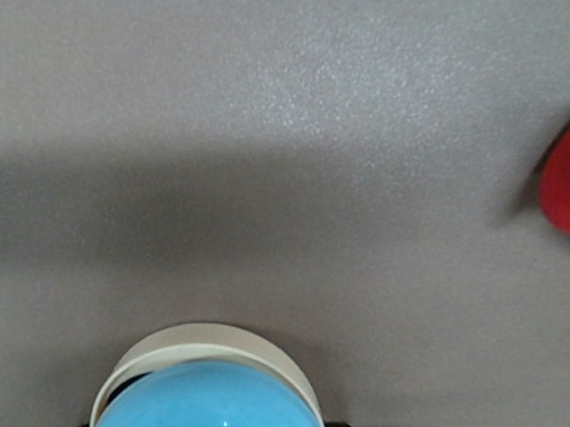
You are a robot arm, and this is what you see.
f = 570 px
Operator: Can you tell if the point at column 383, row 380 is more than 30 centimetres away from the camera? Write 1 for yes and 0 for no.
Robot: 0
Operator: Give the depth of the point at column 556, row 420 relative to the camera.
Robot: It's roughly 15.0 centimetres from the lens.
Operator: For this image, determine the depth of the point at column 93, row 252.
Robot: Roughly 13.7 centimetres from the viewpoint.
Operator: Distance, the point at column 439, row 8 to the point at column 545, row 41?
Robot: 2.6 centimetres or so.
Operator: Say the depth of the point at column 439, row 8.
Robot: Estimated at 13.5 centimetres.
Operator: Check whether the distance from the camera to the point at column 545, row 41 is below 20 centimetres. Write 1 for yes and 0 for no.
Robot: 1
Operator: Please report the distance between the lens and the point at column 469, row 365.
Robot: That's 14.7 centimetres.
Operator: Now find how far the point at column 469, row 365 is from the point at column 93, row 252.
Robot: I get 9.9 centimetres.
